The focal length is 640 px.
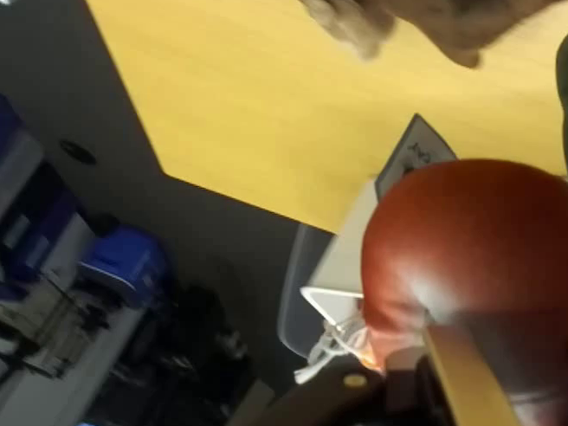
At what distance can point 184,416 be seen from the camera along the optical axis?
212.10 inches

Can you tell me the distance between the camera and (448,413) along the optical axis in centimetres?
9.8

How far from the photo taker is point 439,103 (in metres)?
0.579

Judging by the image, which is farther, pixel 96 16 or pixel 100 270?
pixel 100 270

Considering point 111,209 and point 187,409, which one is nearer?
point 111,209

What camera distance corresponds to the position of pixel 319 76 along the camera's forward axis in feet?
2.054

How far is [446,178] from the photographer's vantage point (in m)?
0.140

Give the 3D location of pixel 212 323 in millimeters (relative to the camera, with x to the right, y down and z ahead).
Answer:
(-537, 850, 4956)

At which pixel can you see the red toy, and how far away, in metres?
[490, 246], 0.125 metres

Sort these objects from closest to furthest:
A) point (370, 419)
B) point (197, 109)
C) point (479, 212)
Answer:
point (370, 419), point (479, 212), point (197, 109)

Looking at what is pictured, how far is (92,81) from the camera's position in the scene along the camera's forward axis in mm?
3066

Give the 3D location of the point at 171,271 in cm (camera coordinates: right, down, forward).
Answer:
(-81.9, 43.7, 484.1)

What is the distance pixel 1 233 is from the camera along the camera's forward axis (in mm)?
4158

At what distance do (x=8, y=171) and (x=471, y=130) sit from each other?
3.859 m

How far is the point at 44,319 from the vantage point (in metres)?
4.838

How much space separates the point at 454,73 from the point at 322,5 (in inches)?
5.83

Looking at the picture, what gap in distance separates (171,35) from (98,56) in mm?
2312

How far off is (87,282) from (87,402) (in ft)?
3.349
